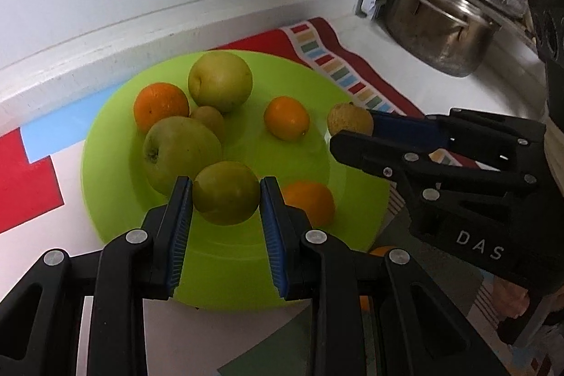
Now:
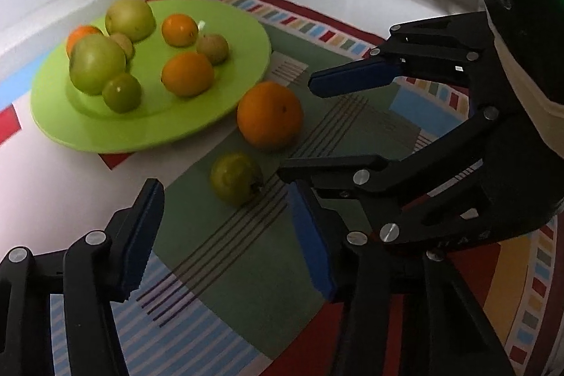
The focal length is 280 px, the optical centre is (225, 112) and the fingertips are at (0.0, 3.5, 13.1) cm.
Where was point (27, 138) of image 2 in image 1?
[72, 223]
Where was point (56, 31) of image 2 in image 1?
[115, 64]
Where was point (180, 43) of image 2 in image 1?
[286, 137]
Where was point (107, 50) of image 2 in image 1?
[203, 144]
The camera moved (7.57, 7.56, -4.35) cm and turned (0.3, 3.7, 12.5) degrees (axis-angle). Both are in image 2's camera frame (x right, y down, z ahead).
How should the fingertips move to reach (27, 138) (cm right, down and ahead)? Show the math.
Same point in image 1: (72, 223)
Lens distortion: too large to triangulate
Depth ≈ 19.6 cm
Right of the camera ≈ -17.0 cm
Down from the camera ≈ 2.2 cm
Offset = (right, down, depth) - fingertips = (-17.0, 2.2, 19.6) - (0.0, 3.5, 13.1) = (-17.0, -1.3, 6.5) cm
Between the fingers? no
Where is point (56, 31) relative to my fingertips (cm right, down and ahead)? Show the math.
Same point in image 1: (115, 64)
Lens distortion: too large to triangulate
Depth ≈ 26.9 cm
Right of the camera ≈ -19.4 cm
Down from the camera ≈ -9.4 cm
Offset = (right, down, depth) - fingertips = (-19.4, -9.4, 26.9) - (0.0, 3.5, 13.1) = (-19.4, -12.9, 13.8) cm
Between the fingers? no
